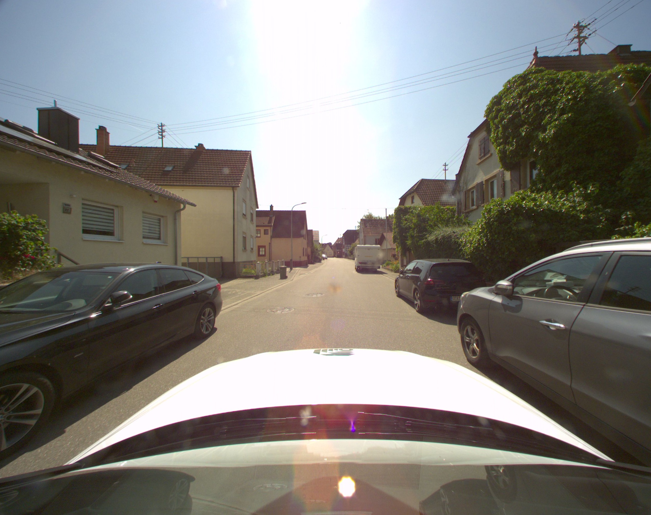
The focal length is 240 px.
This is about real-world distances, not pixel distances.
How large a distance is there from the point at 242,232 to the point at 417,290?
15.9 meters

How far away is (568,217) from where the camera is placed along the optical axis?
5809mm

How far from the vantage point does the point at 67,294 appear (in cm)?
379

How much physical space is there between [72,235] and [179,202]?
449cm

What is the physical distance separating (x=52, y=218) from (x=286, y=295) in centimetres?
744

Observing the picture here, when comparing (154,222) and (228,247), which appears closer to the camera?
(154,222)

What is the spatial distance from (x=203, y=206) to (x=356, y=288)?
1280 cm

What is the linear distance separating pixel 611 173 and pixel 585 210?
2.11 meters

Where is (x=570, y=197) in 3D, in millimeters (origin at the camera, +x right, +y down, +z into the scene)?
(6436, -1555, 6518)

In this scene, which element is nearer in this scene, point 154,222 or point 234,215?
point 154,222

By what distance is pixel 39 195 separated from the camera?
7038 millimetres

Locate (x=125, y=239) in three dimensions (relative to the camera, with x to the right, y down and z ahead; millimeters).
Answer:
(-7882, -615, 9368)

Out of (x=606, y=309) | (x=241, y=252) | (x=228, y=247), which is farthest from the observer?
(x=241, y=252)

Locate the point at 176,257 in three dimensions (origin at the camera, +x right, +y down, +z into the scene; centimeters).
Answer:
(-755, 5, 1198)

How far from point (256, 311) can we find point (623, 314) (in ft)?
22.7

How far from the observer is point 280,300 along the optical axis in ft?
29.0

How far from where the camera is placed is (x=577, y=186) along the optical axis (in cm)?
637

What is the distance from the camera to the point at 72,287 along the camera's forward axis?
3.73m

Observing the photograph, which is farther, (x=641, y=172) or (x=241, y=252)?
(x=241, y=252)

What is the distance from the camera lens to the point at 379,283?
13723mm

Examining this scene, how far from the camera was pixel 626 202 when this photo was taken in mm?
5968

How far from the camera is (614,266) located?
1.76 meters

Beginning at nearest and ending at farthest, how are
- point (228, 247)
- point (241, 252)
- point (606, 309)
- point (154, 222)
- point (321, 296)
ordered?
point (606, 309) → point (321, 296) → point (154, 222) → point (228, 247) → point (241, 252)
